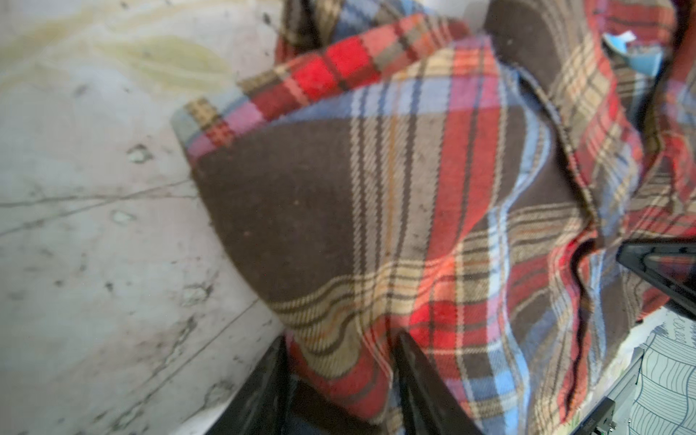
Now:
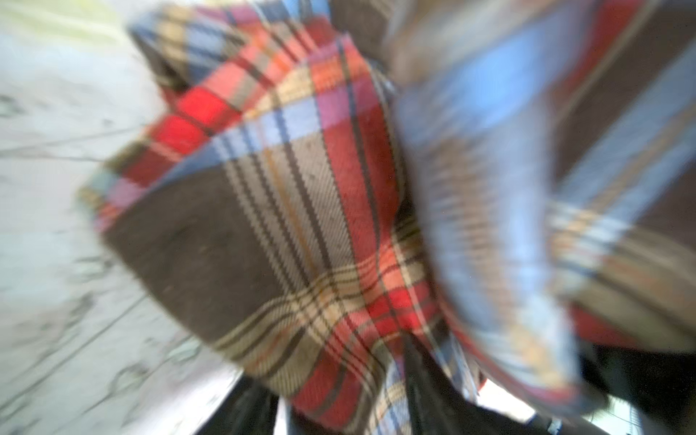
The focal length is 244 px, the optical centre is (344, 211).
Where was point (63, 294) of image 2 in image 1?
[174, 316]
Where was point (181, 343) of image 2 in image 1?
hidden
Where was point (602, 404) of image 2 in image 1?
out of view
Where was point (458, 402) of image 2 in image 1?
on the gripper
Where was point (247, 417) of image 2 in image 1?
on the gripper
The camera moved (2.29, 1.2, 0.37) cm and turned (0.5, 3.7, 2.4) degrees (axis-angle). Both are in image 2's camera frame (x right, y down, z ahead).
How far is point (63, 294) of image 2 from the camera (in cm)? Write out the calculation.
Match in image 1: (174, 316)
Lens distortion: small
Without the rotation = (174, 316) rotated by (-0.5, -3.7, -2.4) degrees = (154, 331)
Shift in x = 154 - 63 = 91 px
Pixels from centre = 154 - 344 = -190 px
Depth = (focal length * move right - pixels from centre * move ahead) / shift = (244 * 2.29 - (-190) * 0.37) / 91 = (558.76 - (-70.3)) / 91 = 629.06 / 91 = 6.9 cm
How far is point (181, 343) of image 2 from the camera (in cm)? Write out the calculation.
Match in image 1: hidden, so can't triangulate
Depth by eye: about 8.7 cm
